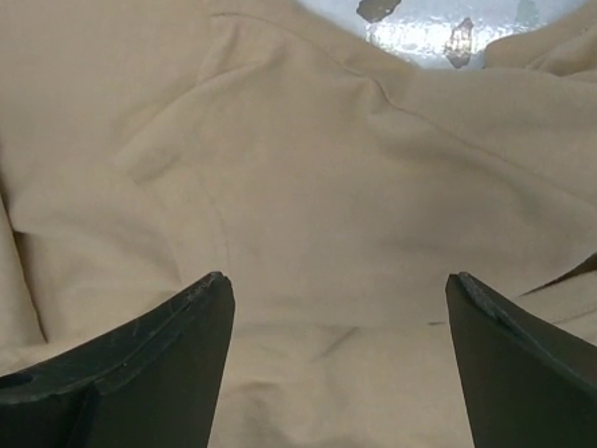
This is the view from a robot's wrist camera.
Query: distance from camera to the point at (590, 432)? (Unit: cm) Answer in a sentence.
Result: The point at (590, 432) lies at roughly 6.2 centimeters from the camera.
Query: Camera-to-point at (249, 330) range? (Unit: cm) Answer in a sentence.
Result: From where the picture was taken, the point at (249, 330) is about 29.1 centimeters away.
Query: distance from camera to the point at (352, 124)? (Unit: cm) Answer in a sentence.
Result: The camera is separated from the point at (352, 124) by 24.7 centimeters.
Query: From the camera's viewpoint, is the point at (32, 253) closer in than the point at (292, 106)? True or false?
Result: False.
Query: which is nearer, the point at (198, 203) or the point at (147, 370)
Answer in a sentence.
Result: In the depth comparison of the point at (198, 203) and the point at (147, 370), the closer one is the point at (147, 370).
Query: Checking: how far is the point at (590, 432) from the point at (352, 124)? (Unit: cm) Answer in a sentence.
Result: The Euclidean distance from the point at (590, 432) to the point at (352, 124) measures 19.9 centimeters.
Query: How far apart are the point at (292, 106) and the point at (198, 203) in real space, point to point? (Unit: cm) Answer in a sentence.
Result: The real-world distance between the point at (292, 106) and the point at (198, 203) is approximately 7.2 centimeters.
